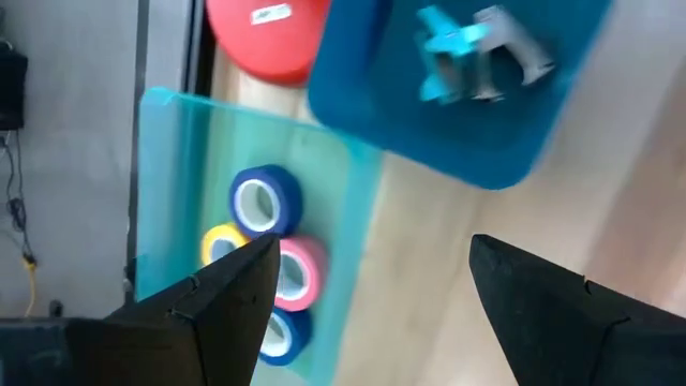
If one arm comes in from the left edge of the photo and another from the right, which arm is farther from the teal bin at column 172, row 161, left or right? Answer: Right
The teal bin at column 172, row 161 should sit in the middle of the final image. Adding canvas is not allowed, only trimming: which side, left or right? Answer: Right
